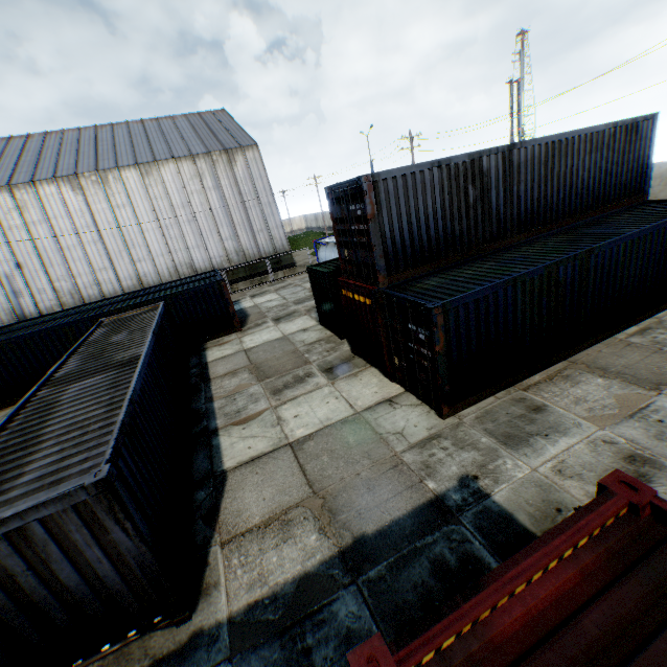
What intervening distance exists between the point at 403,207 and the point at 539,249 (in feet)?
14.9

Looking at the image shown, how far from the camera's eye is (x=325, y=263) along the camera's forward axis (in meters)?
15.7

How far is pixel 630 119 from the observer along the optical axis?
1168 cm

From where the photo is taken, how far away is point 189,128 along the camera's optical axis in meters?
33.3

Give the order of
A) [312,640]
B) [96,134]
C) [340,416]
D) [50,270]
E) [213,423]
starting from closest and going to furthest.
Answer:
[312,640]
[340,416]
[213,423]
[50,270]
[96,134]

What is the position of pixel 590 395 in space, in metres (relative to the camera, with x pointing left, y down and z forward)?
(-6.20, 1.50, 8.08)

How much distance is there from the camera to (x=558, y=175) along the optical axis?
36.5 ft

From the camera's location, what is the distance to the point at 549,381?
29.2 feet

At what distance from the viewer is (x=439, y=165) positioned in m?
9.29

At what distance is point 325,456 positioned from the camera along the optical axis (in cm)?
809

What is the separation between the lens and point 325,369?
1223 centimetres

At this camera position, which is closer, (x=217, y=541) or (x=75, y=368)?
(x=217, y=541)

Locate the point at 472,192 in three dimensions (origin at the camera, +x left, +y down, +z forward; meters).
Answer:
(-4.13, -4.19, 9.96)

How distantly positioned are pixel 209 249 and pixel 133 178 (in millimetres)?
7754

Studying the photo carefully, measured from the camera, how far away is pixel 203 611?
17.8 ft

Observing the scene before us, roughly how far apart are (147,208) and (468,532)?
31046mm

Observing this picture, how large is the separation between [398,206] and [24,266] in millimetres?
29503

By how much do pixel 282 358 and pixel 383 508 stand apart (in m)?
8.48

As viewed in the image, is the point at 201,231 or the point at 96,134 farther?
the point at 96,134

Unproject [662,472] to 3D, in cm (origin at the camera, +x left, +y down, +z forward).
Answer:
(-583, 246, 593)

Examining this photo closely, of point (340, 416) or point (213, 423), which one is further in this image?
point (213, 423)

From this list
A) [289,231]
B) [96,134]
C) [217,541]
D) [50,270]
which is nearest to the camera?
[217,541]

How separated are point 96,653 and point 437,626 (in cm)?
570
